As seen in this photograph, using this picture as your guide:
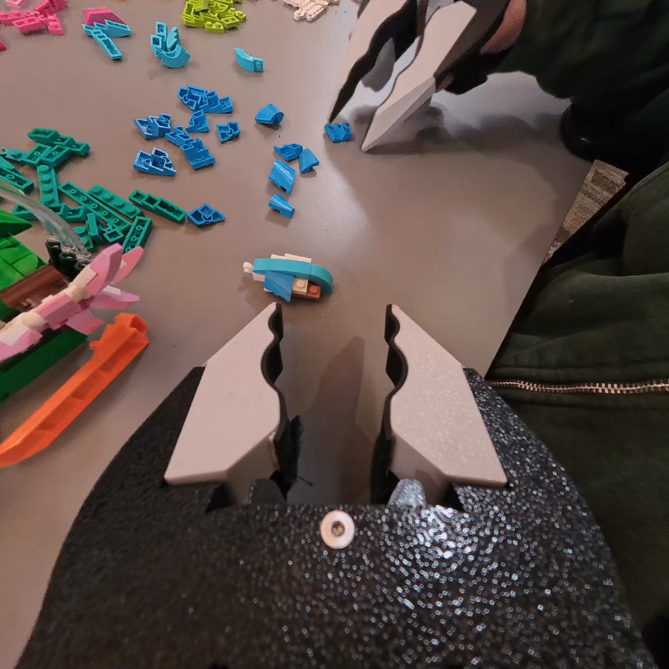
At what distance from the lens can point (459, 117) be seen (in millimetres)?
287

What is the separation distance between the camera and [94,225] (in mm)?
153

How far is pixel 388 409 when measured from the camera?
7.7cm

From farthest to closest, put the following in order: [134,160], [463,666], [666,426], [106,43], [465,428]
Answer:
[106,43] → [134,160] → [666,426] → [465,428] → [463,666]

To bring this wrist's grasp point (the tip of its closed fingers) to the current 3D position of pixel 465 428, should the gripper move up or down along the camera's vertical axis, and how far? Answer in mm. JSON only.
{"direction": "down", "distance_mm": 40}

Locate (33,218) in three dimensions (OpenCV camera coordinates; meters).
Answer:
(-0.165, -0.063, 0.154)

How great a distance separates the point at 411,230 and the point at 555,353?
124mm

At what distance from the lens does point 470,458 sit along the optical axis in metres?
0.066

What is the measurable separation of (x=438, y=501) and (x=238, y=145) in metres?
0.250

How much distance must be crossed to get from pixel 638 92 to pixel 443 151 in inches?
7.42

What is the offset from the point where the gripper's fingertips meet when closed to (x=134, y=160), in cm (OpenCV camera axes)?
(-13.2, -10.0, 3.4)

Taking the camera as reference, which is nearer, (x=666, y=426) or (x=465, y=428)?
(x=465, y=428)

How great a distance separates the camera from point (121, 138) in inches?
7.52

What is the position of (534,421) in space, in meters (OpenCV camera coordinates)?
(0.116, 0.050, 0.163)

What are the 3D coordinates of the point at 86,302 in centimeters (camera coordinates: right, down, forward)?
(-8.6, -1.1, 9.8)

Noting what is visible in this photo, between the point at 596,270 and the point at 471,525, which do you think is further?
the point at 596,270

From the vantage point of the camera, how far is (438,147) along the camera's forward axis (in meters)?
0.259

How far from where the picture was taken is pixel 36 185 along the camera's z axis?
0.165 metres

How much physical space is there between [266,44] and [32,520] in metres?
0.391

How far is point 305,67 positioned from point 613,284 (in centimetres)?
31.3

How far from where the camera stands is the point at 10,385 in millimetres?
119

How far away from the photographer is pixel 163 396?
13.4cm

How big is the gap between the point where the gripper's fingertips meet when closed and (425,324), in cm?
6.5

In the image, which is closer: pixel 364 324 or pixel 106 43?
pixel 364 324

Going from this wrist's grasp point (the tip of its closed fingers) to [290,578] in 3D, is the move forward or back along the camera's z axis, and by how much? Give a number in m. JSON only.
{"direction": "back", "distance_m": 0.108}

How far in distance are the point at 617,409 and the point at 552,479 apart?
115mm

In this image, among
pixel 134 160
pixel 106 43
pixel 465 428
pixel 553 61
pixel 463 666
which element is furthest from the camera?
pixel 553 61
